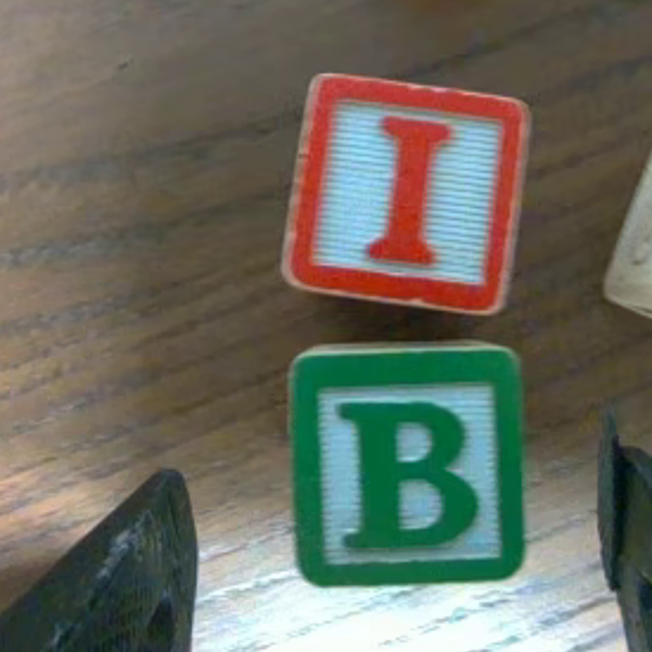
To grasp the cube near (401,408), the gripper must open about 2.9cm.
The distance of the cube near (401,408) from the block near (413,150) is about 3.4cm.
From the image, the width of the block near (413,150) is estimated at 3.0cm.
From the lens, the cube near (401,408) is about 10.0cm away.
